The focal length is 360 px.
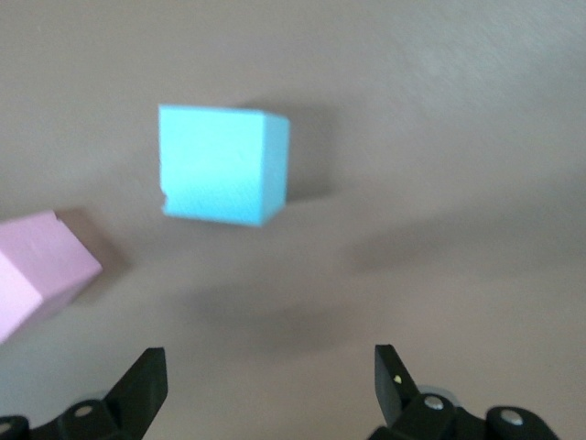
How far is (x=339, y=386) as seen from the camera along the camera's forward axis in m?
0.271

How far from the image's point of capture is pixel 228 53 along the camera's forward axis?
23.2 centimetres

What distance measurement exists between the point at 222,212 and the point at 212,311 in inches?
4.98

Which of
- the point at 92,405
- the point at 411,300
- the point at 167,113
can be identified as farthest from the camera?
the point at 411,300

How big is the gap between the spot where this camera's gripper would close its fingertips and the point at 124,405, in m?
0.067

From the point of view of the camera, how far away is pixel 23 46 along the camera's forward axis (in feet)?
0.845

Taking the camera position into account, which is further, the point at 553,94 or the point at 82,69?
the point at 82,69

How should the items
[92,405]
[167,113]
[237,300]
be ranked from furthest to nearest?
[237,300] → [167,113] → [92,405]

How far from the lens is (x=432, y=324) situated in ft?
0.809

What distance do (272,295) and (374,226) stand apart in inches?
3.59

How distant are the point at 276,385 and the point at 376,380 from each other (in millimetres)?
158

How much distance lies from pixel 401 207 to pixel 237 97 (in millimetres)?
131

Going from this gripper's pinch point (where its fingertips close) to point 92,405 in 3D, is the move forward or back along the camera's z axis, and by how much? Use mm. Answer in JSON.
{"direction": "back", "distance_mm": 59}

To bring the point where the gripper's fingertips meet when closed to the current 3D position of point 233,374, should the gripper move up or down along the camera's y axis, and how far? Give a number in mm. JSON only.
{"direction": "down", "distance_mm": 64}

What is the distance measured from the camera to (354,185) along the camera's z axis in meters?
0.236

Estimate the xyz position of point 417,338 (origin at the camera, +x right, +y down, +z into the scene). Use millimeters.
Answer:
(87, 83, 251)

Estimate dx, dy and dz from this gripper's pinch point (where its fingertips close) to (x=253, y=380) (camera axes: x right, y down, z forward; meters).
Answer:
(-0.023, 0.069, 0.121)

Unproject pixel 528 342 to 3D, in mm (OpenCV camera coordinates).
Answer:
(158, 82, 237)

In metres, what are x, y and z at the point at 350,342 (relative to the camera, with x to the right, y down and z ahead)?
(0.041, 0.089, 0.261)

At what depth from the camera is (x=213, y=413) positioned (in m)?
0.300

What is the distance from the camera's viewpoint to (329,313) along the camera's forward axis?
259mm

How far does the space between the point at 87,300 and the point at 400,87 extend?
0.296 m

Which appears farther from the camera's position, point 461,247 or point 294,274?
point 294,274

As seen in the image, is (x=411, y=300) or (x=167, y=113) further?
(x=411, y=300)

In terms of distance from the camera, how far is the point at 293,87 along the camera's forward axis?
0.229m

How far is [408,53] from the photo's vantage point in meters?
0.212

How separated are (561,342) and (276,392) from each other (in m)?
0.206
